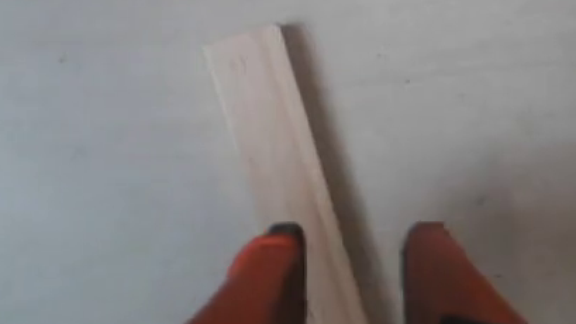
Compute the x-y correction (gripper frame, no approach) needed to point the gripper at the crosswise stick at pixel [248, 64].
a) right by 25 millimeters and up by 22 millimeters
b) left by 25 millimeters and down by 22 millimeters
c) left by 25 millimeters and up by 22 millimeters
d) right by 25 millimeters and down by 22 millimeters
c
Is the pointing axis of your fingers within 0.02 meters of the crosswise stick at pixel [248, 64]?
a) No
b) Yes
a
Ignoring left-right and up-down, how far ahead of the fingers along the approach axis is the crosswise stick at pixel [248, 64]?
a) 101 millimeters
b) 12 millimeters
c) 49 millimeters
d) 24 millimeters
c
